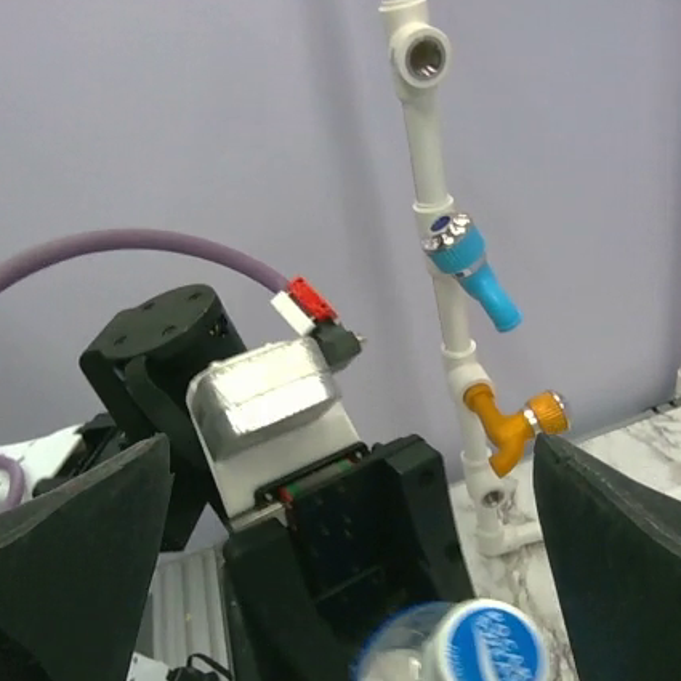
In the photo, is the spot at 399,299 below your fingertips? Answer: No.
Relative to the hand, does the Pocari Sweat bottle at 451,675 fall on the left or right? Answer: The answer is right.
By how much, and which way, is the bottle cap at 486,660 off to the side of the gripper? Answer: Best guess: 3.4 cm to the right.
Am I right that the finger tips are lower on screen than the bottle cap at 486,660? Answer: No.
